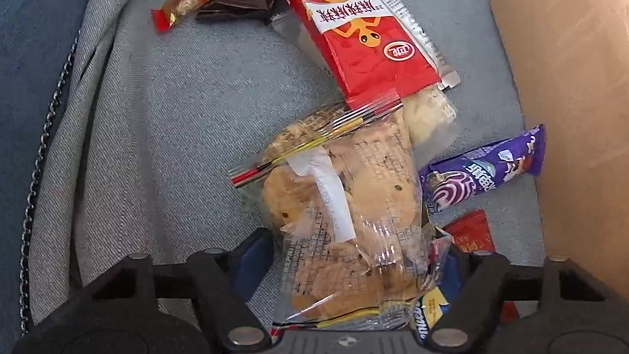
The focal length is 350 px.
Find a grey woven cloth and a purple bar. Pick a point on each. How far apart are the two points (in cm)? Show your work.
Grey woven cloth: at (182, 119), depth ≈ 18.2 cm
Purple bar: at (485, 174), depth ≈ 19.6 cm
Gap across the image ≈ 18.0 cm
Depth gap = 19.6 - 18.2 = 1.4 cm
Distance = √(gap across the image² + depth gap²) = √(18.0² + 1.4²) = 18.1 cm
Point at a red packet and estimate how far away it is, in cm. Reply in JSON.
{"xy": [359, 23], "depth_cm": 19.4}
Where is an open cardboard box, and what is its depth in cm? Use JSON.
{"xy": [605, 101], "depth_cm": 17.2}
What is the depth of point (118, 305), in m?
0.061
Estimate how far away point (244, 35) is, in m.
0.212
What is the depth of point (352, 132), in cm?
14.7
